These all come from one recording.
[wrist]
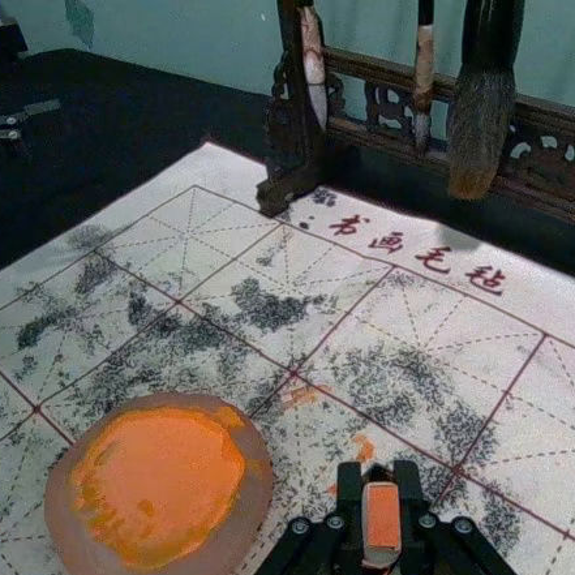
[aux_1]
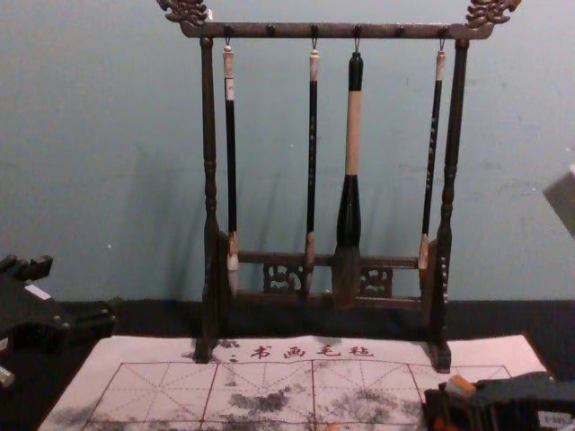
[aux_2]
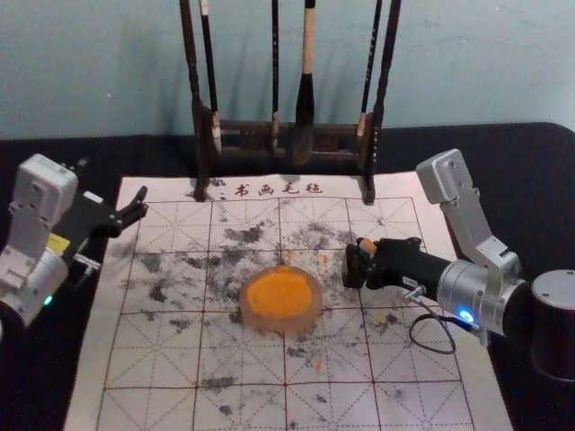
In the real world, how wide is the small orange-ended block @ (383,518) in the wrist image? around 1.0 centimetres
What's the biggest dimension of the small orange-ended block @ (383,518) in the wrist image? around 2.3 centimetres
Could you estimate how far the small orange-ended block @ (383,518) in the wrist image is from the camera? around 13.8 centimetres
